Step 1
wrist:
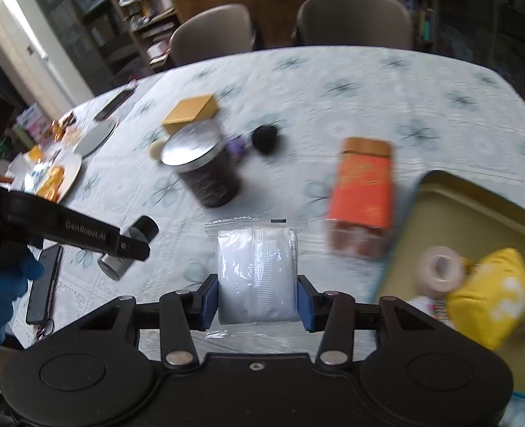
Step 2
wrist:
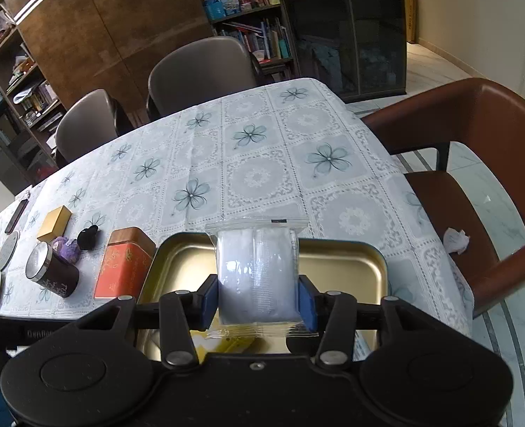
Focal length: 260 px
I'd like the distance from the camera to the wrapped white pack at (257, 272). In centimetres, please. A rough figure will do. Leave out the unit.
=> 13
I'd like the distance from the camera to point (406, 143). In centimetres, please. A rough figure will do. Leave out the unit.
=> 64
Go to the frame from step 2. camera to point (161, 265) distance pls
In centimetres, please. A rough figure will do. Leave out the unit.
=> 36
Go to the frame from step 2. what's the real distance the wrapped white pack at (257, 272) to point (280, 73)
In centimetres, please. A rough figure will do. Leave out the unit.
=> 189
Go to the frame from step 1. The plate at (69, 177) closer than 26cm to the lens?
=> no
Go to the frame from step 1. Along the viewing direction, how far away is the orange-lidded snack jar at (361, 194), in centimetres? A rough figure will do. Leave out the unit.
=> 23
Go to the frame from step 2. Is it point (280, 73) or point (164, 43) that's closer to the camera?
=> point (164, 43)
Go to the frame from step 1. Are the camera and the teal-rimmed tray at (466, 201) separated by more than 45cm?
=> no
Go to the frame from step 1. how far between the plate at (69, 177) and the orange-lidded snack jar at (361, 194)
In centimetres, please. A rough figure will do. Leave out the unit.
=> 64
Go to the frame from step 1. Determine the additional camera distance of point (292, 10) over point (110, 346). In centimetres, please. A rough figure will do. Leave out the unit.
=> 115
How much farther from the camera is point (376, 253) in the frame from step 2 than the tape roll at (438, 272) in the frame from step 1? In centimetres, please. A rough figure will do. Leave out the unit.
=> 7
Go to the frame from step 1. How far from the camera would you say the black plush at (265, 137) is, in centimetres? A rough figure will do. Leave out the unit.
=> 36
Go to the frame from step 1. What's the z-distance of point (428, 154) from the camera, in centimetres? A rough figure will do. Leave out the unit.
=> 31
